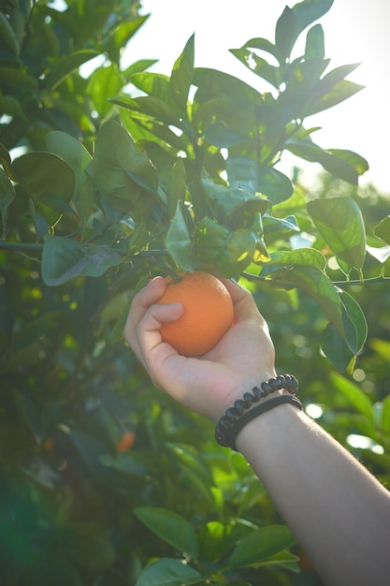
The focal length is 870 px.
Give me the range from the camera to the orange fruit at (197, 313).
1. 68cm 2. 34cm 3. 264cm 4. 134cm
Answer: 1
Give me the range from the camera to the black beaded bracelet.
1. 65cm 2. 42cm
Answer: 1
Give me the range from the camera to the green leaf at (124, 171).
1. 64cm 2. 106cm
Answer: 1
